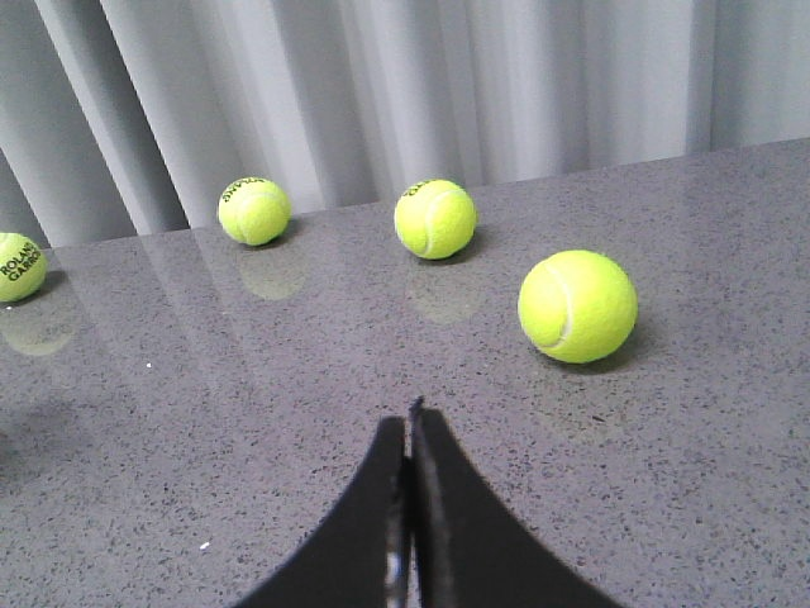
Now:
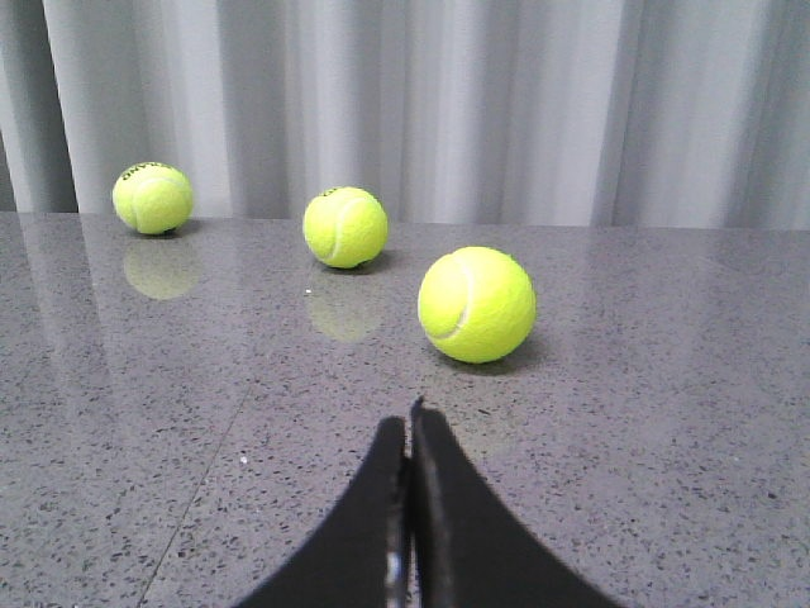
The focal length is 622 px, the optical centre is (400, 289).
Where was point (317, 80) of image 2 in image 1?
[381, 60]
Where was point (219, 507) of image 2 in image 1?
hidden
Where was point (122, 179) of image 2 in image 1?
[223, 201]
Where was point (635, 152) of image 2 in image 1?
[729, 65]
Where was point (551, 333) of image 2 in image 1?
[655, 311]
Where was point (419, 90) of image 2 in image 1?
[485, 48]
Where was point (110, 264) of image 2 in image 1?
[231, 286]
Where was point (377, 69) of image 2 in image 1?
[439, 35]
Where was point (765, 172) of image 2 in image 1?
out of view
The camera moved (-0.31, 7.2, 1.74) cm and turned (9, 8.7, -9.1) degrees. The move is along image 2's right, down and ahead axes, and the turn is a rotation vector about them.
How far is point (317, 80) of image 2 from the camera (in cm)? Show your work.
In image 1: (381, 60)
Lens distortion: small
Corrected for the turn = (381, 60) rotated by (-9, -8.7, 9.1) degrees = (316, 156)
Disparity in y = 156 − 80 = 76 px
Pixels from centre = 156 − 289 = -133 px
Depth = (focal length × move down − pixels from centre × move ahead) / disparity = (622 × 7.2 − (-133) × 1.74) / 76 = (4478.4 − (-231.42)) / 76 = 4709.82 / 76 = 62.0 cm
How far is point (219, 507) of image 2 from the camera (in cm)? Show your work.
In image 1: hidden, so can't triangulate
Estimated depth ≈ 24.7 cm
